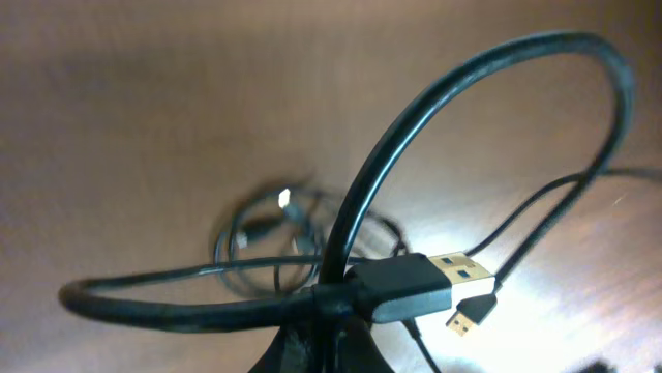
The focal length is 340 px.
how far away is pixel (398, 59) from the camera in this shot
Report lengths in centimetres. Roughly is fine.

43 cm from the camera.

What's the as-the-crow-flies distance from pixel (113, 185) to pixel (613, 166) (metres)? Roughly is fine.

About 0.74 m, straight-line.

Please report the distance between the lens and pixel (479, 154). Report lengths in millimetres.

Depth: 477 mm.

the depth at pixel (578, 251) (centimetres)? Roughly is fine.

55 cm.

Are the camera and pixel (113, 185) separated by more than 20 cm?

Yes

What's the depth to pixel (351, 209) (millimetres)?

Somewhere near 88 mm.

